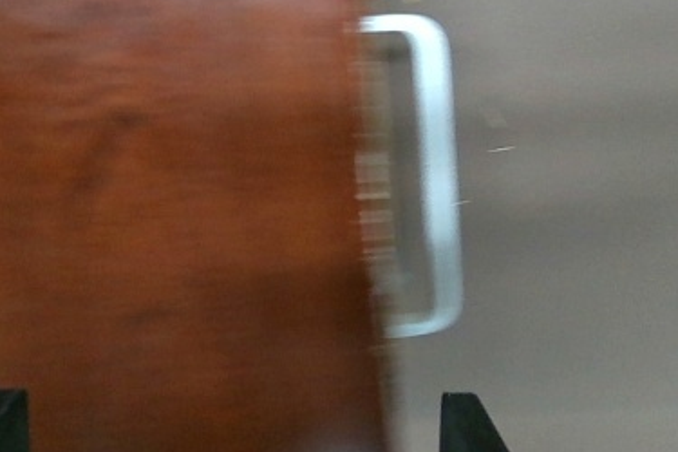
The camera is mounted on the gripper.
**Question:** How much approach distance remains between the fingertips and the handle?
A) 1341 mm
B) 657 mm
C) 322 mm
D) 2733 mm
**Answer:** C) 322 mm

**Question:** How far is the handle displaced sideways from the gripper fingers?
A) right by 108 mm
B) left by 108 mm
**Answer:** A) right by 108 mm

